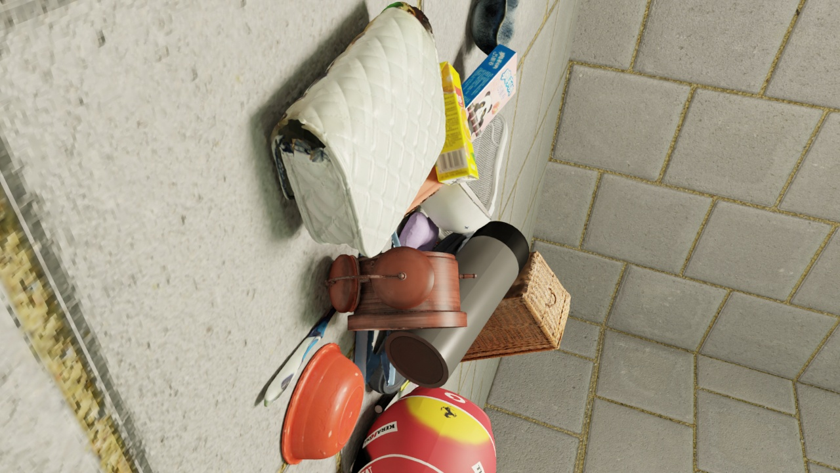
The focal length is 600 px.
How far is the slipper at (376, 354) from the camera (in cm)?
84.6
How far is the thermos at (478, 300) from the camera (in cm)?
75.2
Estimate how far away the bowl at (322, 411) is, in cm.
63.2
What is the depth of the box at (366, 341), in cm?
72.8
